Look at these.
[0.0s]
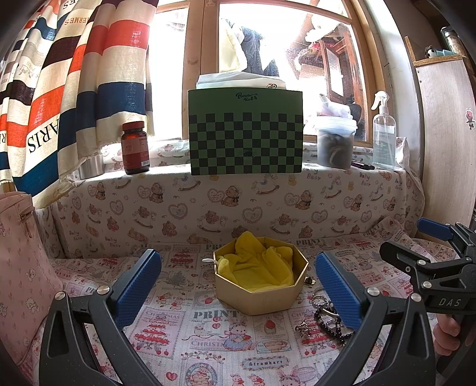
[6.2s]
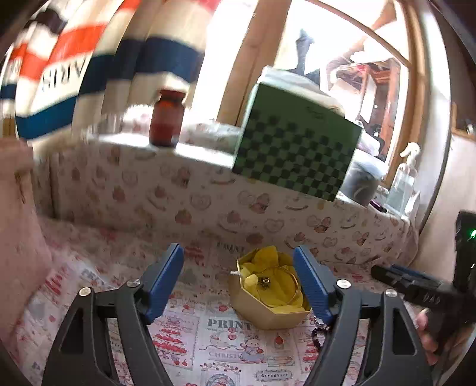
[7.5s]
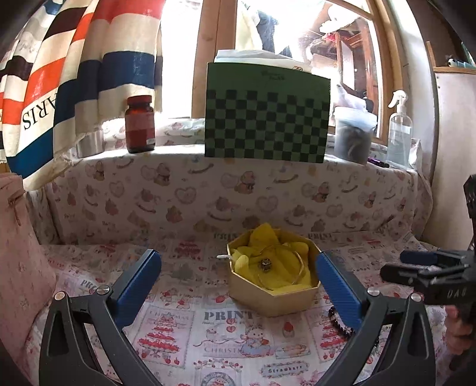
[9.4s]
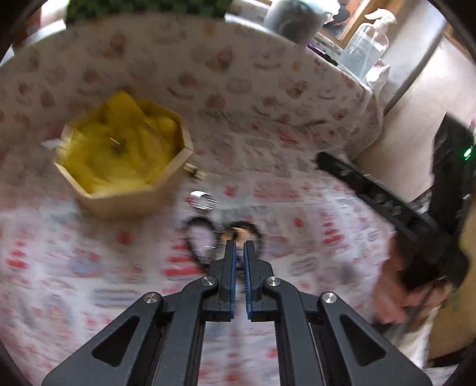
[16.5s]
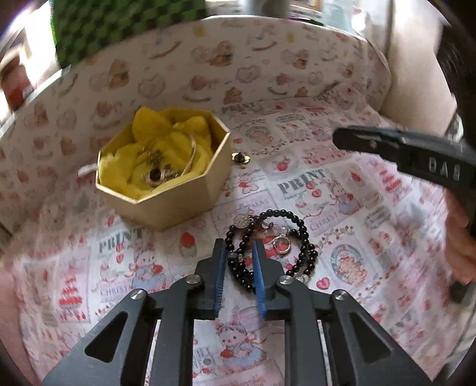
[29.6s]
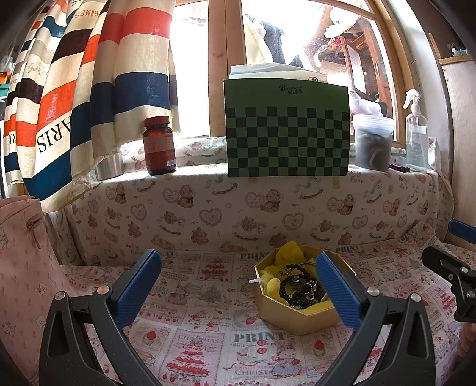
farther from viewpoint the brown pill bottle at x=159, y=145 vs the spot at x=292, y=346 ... the brown pill bottle at x=159, y=145
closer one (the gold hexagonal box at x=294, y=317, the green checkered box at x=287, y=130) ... the gold hexagonal box
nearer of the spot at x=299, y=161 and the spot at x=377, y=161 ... the spot at x=299, y=161
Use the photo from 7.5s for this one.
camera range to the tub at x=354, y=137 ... 28.2 cm
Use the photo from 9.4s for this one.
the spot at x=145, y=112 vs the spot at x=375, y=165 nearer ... the spot at x=145, y=112
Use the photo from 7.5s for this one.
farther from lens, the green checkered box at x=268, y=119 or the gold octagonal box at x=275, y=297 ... the green checkered box
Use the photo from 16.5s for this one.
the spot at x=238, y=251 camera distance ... 12.4 cm
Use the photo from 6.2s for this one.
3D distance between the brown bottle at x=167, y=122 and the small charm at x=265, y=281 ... 29.1 cm
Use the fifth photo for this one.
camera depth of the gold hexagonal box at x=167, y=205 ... 11.9 cm
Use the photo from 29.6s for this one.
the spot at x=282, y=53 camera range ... 62.4 cm
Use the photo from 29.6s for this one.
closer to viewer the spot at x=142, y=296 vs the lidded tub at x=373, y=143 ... the spot at x=142, y=296
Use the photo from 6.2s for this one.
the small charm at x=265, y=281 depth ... 24.7 cm
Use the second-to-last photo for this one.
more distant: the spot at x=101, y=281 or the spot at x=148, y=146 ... the spot at x=148, y=146
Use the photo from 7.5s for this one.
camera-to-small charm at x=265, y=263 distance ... 23.1 cm
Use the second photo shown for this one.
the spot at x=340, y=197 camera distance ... 31.1 cm
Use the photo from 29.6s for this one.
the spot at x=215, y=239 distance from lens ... 30.1 cm
